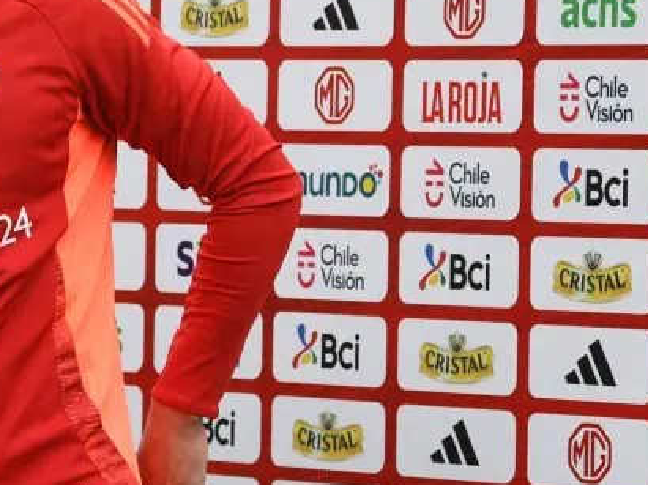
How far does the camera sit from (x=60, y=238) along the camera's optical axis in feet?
14.7

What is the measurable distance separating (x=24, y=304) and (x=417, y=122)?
7.10 feet

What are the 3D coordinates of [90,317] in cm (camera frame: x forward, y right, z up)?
(452, -27, -9)

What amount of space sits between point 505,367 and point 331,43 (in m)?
0.66

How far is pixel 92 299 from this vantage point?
4.54 metres

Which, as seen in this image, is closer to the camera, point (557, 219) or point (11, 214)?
point (11, 214)

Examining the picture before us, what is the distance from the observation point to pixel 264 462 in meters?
6.75

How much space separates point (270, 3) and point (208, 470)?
0.83 metres

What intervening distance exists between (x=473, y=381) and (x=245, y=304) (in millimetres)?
1908

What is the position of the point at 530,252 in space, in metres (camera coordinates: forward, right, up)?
(6.31, 0.33, -0.02)

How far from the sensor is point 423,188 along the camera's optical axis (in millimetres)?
6474

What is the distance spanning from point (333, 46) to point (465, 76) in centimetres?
30

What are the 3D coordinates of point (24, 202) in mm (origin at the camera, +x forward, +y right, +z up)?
(4428, -341, 46)

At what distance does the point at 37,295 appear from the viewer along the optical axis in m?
4.41

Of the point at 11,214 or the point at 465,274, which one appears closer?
the point at 11,214

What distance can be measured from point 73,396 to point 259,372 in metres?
2.31

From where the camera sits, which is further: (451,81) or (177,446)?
(451,81)

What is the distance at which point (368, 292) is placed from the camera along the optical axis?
21.5 ft

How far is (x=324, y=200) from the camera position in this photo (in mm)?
6617

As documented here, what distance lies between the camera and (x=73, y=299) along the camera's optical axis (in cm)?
448

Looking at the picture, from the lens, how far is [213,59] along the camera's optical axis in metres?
6.80
